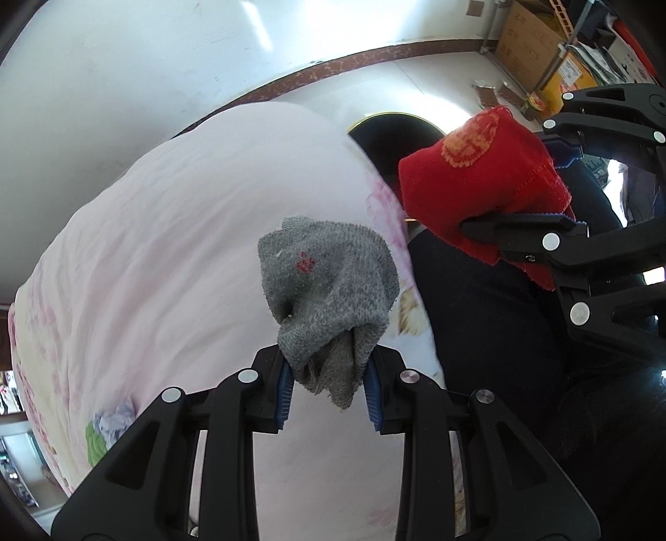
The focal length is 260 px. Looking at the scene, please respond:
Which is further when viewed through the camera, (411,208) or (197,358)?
(197,358)

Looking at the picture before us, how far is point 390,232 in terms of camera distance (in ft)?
0.554

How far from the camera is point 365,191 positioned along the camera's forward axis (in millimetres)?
169

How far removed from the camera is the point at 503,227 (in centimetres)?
8.6

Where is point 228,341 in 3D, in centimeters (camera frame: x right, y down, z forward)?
(-6.4, 4.9, 15.4)

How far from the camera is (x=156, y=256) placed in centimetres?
15.3

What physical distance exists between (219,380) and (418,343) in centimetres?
14.1

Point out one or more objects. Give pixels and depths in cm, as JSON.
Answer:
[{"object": "crumpled grey sock", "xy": [329, 288], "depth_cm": 7.5}, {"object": "person", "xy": [500, 353], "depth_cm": 16.6}, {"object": "pink flowered quilt", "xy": [187, 249], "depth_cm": 15.3}]

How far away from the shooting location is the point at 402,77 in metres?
0.707

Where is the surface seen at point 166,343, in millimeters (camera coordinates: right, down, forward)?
(-123, 60, 163)

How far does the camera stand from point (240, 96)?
2.304 ft

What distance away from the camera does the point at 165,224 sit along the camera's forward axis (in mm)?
150

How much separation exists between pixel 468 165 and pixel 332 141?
125 millimetres

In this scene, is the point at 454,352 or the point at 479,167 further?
the point at 454,352

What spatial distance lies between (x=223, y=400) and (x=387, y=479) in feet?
0.517

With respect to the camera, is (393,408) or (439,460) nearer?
(439,460)

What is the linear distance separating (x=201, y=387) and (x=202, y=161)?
0.542 ft

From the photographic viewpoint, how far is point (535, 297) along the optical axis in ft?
0.589
